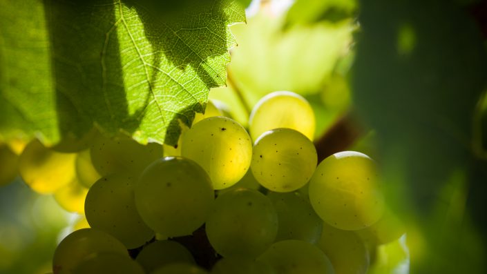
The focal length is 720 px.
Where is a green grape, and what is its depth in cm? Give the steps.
Position in the image: (174, 196)
Endpoints: (167, 157), (181, 235)
Apparent size = sqrt((181 - 167)^2 + (235 - 157)^2) = 79 px
True size: about 1.5 cm
Depth = focal length * true size / apparent size = 720 * 1.5 / 79 = 13.7 cm
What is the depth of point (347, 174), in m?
0.143
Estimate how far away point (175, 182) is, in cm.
13.5
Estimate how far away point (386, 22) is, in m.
0.120
